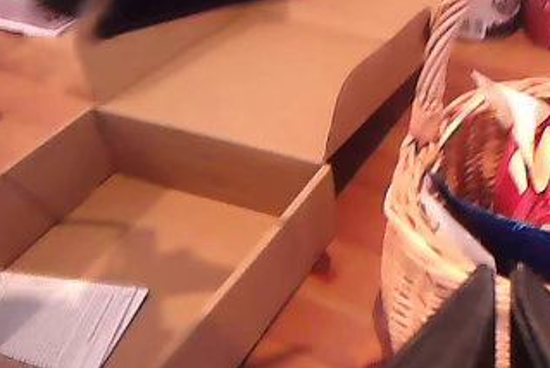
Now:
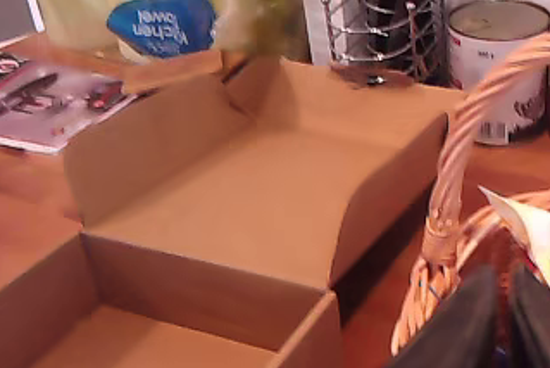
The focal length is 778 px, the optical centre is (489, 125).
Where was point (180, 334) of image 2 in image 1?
[188, 201]
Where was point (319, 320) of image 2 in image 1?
[316, 189]
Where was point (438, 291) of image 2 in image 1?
[425, 161]
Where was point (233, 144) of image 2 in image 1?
[228, 32]
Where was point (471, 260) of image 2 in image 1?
[453, 137]
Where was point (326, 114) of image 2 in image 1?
[315, 6]
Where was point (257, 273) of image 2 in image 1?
[260, 148]
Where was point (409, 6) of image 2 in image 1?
out of view
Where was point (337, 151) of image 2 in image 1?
[326, 41]
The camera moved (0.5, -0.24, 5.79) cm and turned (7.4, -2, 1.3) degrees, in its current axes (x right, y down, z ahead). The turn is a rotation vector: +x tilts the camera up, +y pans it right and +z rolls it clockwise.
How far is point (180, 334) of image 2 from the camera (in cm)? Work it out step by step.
Same point in image 1: (188, 201)
Lens distortion: small
With the camera's turn undone = (188, 201) rotated by (-7.4, 2, -1.3) degrees = (216, 309)
Shift in x = 216 - 180 = 36 px
Pixels from centre = 216 - 489 = -273 px
Depth = (focal length * move right - pixels from centre * move ahead) / shift = (778 * 0.5 - (-273) * 5.79) / 36 = (389 - (-1580.67)) / 36 = 1969.67 / 36 = 54.7 cm
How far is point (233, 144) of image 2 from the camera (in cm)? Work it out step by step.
Same point in image 1: (228, 32)
Lens distortion: small
With the camera's turn undone = (228, 32) rotated by (-7.4, 2, -1.3) degrees = (259, 139)
Shift in x = 259 - 233 = 26 px
Pixels from centre = 259 - 489 = -230 px
Depth = (focal length * move right - pixels from centre * move ahead) / shift = (778 * 0.5 - (-230) * 5.79) / 26 = (389 - (-1331.7)) / 26 = 1720.7 / 26 = 66.2 cm
